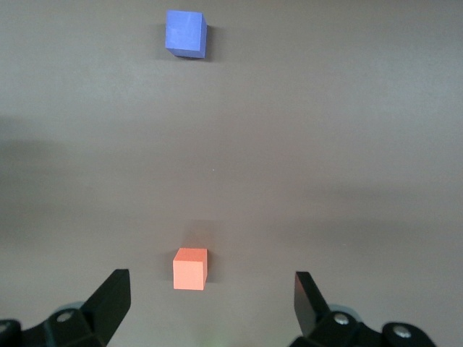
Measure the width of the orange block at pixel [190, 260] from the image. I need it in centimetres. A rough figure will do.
It's about 7 cm across.
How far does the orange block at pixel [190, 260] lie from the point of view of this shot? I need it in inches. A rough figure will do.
22 in.
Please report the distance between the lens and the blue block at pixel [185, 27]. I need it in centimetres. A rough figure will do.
Looks like 46 cm.
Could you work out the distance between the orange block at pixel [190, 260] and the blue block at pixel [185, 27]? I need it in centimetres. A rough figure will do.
Close to 43 cm.
